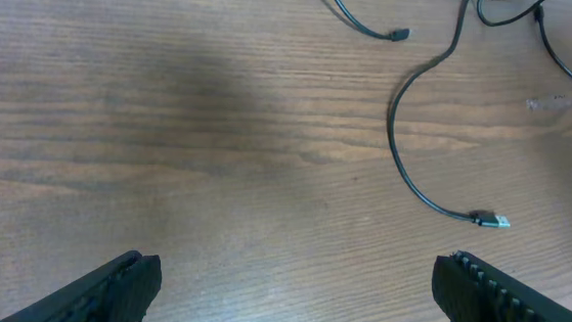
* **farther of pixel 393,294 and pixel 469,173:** pixel 469,173
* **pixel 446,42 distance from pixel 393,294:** 29.4 centimeters
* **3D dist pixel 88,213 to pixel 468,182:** 33.9 centimeters
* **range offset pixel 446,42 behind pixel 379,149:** 6.9 centimeters
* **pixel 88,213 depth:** 23.4 centimeters
